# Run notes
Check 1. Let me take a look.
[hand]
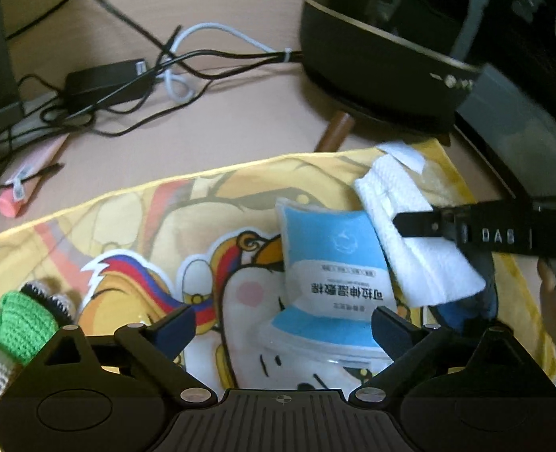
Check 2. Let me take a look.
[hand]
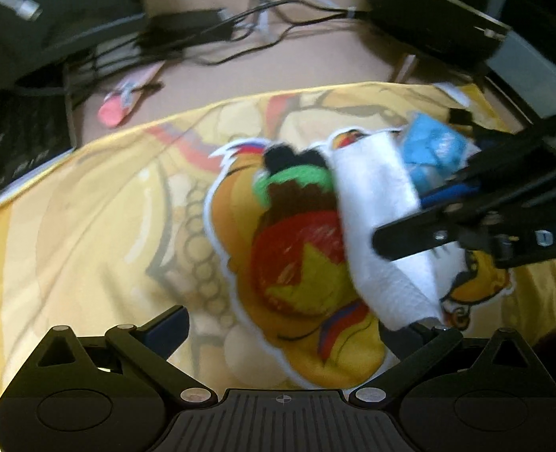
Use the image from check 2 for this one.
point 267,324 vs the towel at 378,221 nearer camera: the towel at 378,221
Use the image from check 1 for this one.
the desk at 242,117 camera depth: 0.320 metres
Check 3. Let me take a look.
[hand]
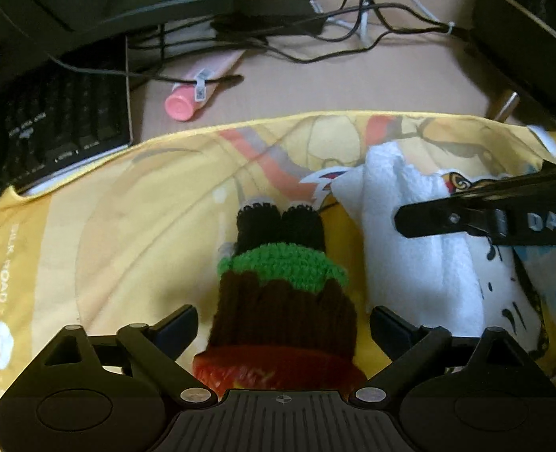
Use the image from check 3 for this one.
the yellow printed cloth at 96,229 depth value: 0.188 metres
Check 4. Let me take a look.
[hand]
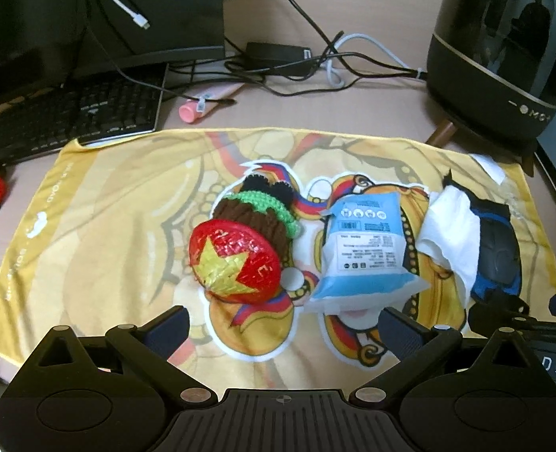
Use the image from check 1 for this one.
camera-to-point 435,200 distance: 0.283 metres
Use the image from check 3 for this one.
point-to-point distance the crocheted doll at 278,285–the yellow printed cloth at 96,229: 0.148 metres
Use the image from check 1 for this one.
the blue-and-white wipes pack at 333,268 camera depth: 0.183 metres
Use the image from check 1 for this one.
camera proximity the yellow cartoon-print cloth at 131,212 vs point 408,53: point 408,53
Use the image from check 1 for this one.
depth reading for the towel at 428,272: 0.187 metres
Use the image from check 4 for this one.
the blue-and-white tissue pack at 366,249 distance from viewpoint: 0.218 metres
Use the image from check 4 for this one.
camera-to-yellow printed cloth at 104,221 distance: 0.283 metres
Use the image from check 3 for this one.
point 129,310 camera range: 0.163 metres
